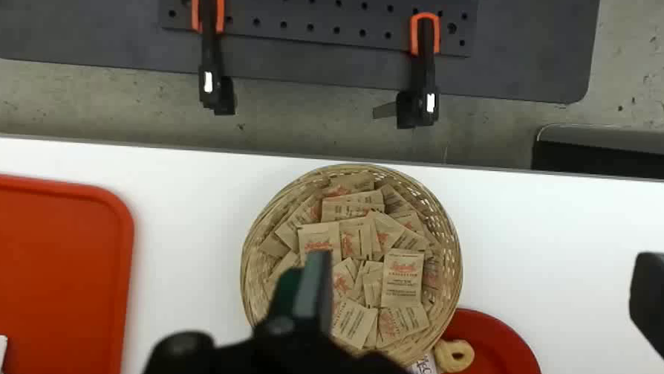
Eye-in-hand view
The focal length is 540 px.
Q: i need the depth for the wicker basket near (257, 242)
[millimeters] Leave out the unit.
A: 558
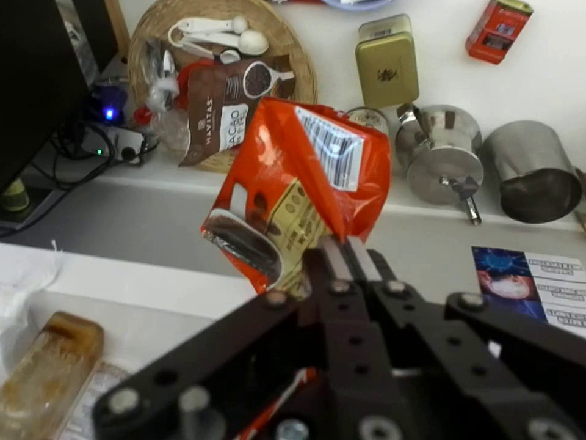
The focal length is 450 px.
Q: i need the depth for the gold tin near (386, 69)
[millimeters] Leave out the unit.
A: 570
